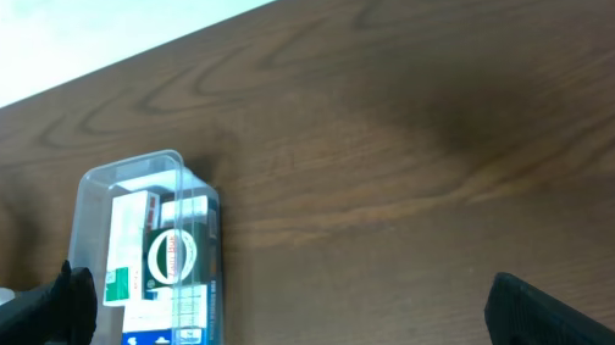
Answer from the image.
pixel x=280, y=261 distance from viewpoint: 432 millimeters
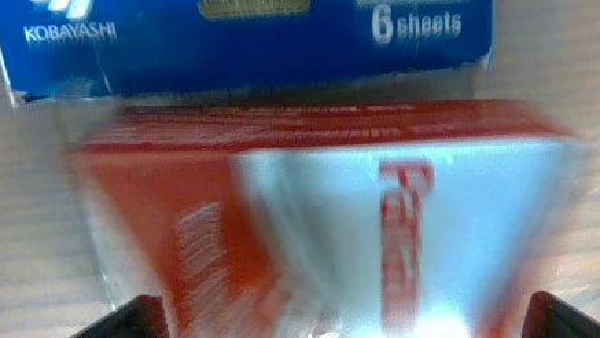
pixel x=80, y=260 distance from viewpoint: 140 millimeters
